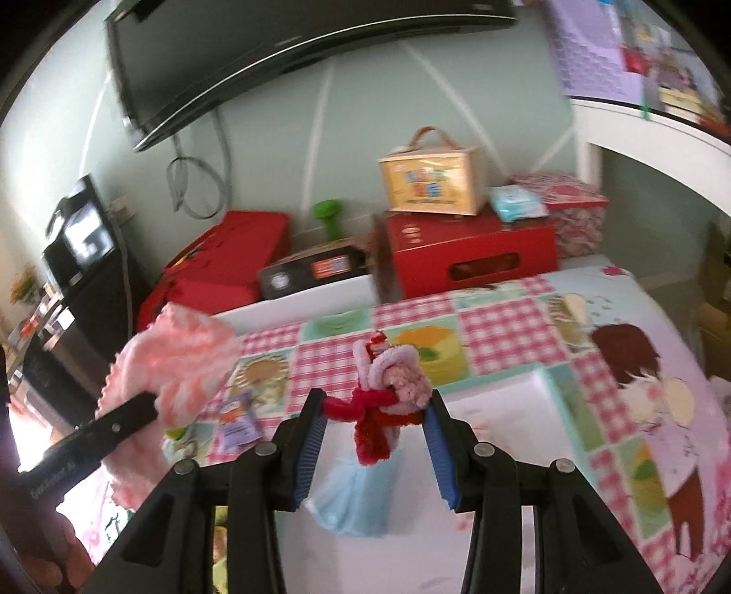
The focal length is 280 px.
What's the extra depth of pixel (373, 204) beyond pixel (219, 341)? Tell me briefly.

by 51 cm

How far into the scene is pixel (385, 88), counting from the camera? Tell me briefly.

I'd say 48 cm.

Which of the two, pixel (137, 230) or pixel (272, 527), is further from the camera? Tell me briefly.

The more distant is pixel (137, 230).

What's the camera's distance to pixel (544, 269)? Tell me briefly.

It's roughly 47 cm from the lens.

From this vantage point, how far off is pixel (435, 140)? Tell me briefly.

Close to 54 cm.

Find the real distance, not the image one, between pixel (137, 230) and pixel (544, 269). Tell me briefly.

roughly 118 cm

